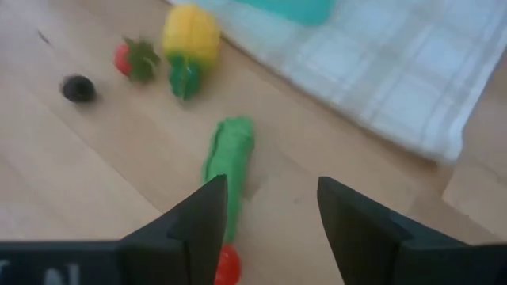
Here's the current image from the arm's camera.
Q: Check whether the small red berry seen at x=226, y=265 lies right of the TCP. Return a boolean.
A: false
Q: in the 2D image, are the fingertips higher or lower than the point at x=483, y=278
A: The fingertips are higher in the 2D image.
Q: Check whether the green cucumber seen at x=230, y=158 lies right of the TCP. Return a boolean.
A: false
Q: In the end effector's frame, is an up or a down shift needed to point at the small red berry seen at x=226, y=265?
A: You'd move down.
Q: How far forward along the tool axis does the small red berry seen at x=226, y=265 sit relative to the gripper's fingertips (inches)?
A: 0.9 inches.
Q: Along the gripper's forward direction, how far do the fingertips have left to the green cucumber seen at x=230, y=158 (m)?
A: It's 0.064 meters.
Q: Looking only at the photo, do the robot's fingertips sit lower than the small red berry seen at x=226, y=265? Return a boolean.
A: False.
